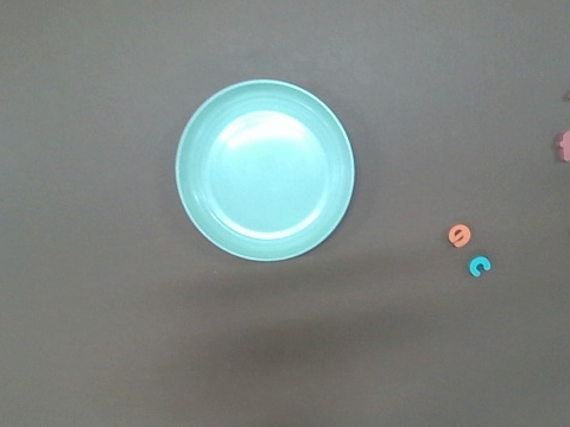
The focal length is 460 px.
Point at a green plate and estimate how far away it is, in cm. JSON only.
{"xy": [266, 171], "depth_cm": 52.6}
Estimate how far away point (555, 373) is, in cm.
58.3
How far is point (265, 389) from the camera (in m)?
0.593
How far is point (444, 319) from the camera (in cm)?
57.0
